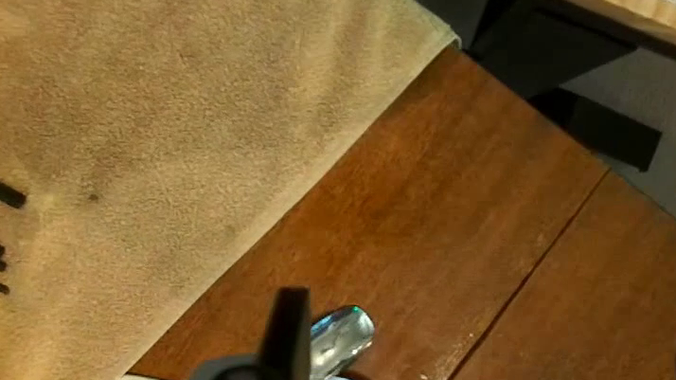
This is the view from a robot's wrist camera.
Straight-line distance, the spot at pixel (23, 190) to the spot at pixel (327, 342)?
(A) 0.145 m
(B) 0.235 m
B
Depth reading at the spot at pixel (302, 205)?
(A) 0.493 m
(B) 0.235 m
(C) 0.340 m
A
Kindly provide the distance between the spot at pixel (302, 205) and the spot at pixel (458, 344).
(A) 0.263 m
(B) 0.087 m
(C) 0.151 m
C
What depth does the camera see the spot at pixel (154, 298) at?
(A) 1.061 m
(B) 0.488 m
B
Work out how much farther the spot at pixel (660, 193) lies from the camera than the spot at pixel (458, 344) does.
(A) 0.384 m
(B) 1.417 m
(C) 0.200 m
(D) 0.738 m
D
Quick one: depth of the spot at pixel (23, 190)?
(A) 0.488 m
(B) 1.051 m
A
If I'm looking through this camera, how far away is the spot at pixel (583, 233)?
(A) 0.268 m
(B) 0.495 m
B
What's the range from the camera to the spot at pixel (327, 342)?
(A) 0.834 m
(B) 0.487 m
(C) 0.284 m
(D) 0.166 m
B
